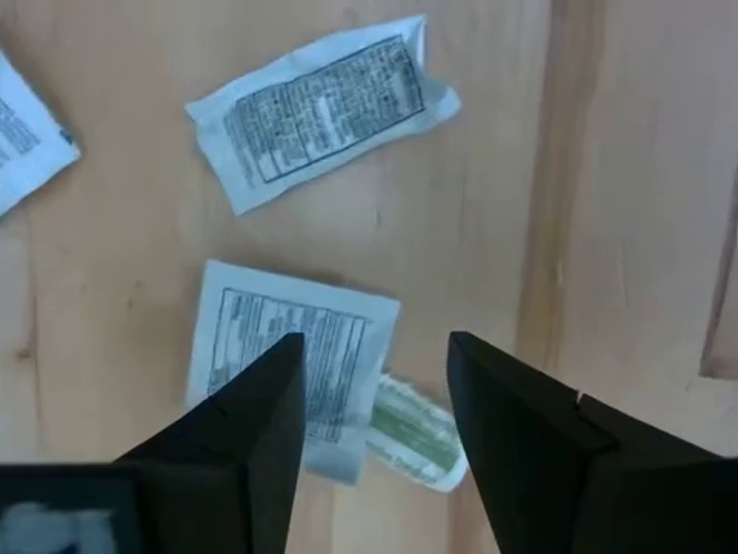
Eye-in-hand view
> From where this photo was taken, how far away is the spot at pixel (243, 508), in centimeters? Roughly is fine.
6
> dist the spot at pixel (714, 519) to the greenish strip at (412, 428), in centimeters? Roughly is fine.
9
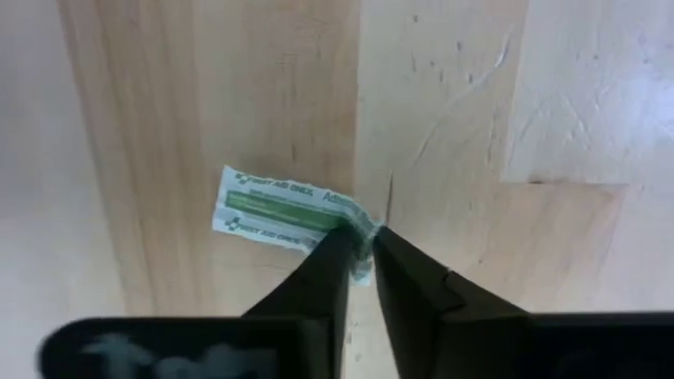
> From where this photo was taken, how far away is the packet at (358, 228), in centimeters? Roughly is fine.
9
> dist the spot at pixel (75, 267) to the packet at (358, 228), in centimeters? Roughly is fine.
8
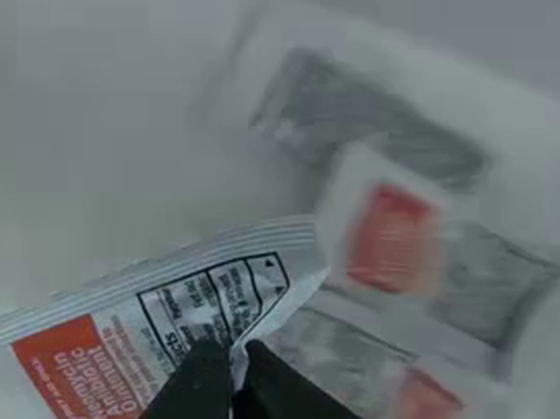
> From where this photo was taken, how far away is the red-print packet at (143, 337), in centimeters? Roughly is fine.
11
> dist the spot at pixel (191, 296) to the spot at pixel (521, 238), in centimeters? Roughly is fine.
9
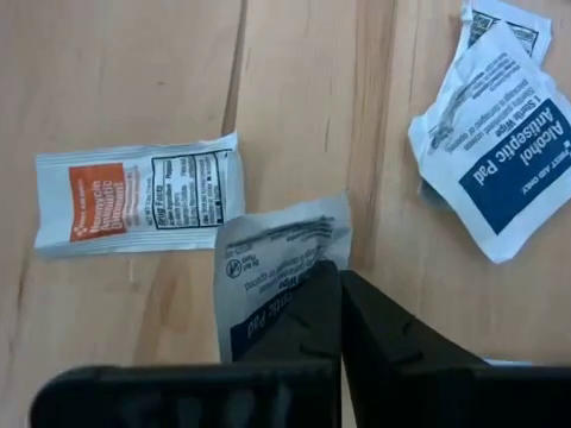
> From where this photo was taken, how far away is the orange-printed packet at (137, 203), in centimeters? Roughly is fine.
11
> dist the spot at pixel (251, 18) to the orange-printed packet at (137, 203), in centimeters? Roughly is fine.
6
